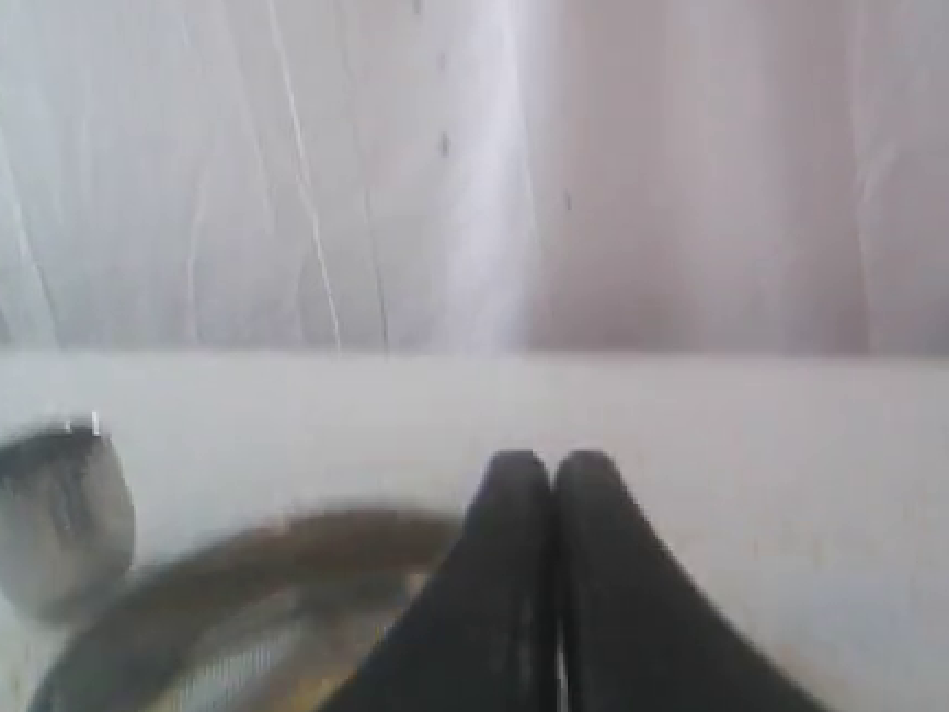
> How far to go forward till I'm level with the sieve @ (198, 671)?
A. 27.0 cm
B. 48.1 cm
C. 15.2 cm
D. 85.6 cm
A.
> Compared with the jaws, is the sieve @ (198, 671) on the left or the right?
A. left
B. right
A.
